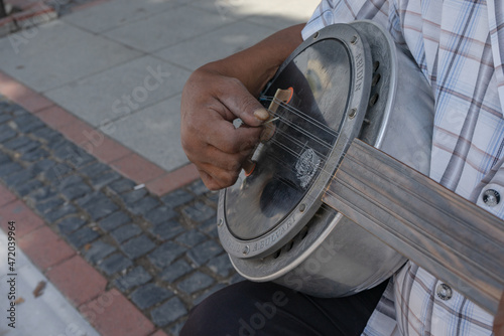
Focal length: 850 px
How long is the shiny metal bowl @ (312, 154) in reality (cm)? About 24.4 centimetres.
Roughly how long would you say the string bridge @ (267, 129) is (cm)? About 9.8 centimetres.
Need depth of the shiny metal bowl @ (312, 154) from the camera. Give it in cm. About 76.6 centimetres.
